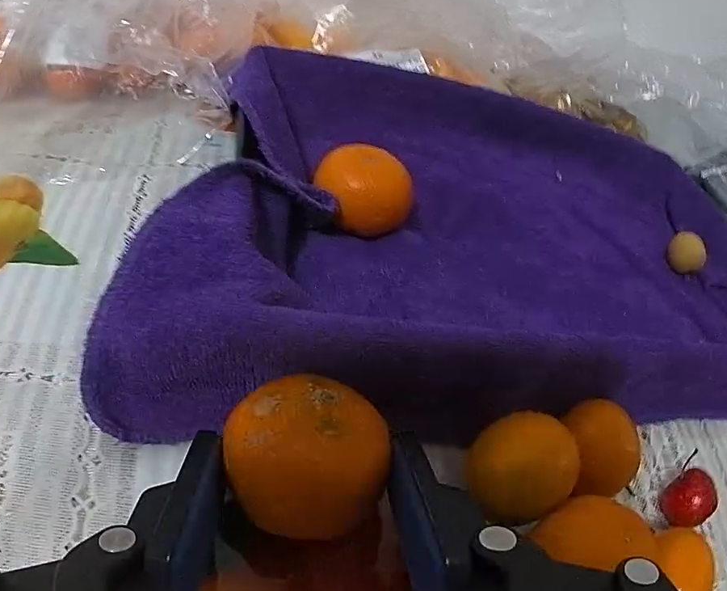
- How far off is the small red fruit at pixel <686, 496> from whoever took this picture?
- 5.5 in
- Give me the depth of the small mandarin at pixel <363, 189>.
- 7.3 in
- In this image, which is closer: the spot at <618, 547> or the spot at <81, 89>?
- the spot at <618, 547>
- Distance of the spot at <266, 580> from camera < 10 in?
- yep
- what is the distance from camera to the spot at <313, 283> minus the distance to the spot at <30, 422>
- 2.3 in
